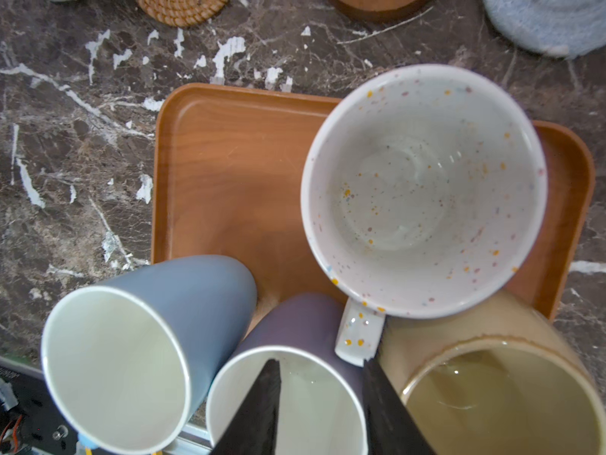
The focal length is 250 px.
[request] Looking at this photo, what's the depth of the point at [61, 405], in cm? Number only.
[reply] 13.8
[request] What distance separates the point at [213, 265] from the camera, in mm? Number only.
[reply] 183
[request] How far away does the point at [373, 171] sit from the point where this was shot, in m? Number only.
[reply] 0.180
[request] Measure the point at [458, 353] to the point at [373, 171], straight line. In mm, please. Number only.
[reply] 116
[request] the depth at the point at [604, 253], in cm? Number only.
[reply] 16.1
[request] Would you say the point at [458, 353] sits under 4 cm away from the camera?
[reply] no
